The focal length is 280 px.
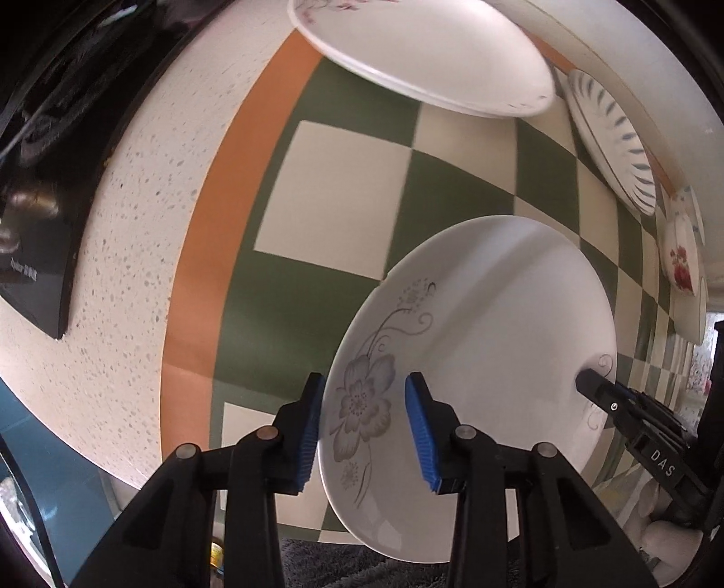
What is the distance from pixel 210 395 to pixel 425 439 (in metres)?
0.13

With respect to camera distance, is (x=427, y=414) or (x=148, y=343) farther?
(x=148, y=343)

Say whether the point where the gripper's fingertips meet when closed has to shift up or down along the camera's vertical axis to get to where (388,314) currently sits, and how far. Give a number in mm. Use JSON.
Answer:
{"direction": "up", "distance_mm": 31}

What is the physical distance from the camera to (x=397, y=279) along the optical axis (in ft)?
0.41

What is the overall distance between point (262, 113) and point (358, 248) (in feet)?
0.37

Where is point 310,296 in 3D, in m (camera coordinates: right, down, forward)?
(-0.029, -0.006, 0.150)

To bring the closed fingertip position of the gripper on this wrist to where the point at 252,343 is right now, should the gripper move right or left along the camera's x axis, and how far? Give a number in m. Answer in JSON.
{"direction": "left", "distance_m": 0.062}

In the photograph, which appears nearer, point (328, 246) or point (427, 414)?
point (427, 414)

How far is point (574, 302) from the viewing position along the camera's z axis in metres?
0.16

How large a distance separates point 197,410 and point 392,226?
0.531 feet

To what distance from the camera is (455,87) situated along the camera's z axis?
154 mm

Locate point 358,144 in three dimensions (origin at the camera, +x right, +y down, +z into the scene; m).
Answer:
(-0.004, -0.102, 0.153)

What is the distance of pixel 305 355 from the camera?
0.15 m

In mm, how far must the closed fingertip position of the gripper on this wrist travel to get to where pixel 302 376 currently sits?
40

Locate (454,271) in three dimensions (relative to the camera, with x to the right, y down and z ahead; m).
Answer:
(0.049, -0.020, 0.146)

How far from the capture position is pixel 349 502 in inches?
4.21

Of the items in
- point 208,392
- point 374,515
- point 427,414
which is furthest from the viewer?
point 208,392

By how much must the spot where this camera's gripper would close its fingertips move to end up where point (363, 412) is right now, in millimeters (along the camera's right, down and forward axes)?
(0, 16, -3)

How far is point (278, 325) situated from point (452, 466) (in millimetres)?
114

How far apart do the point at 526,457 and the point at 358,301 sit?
0.377 ft

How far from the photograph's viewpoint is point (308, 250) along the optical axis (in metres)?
0.15

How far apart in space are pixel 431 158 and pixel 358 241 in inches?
3.07

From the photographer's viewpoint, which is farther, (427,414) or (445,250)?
(445,250)

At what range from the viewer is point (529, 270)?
0.532 ft

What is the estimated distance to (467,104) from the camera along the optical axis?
5.65 inches

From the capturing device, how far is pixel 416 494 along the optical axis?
5.16 inches

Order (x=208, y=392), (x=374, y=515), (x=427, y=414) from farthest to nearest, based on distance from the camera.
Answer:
1. (x=208, y=392)
2. (x=374, y=515)
3. (x=427, y=414)
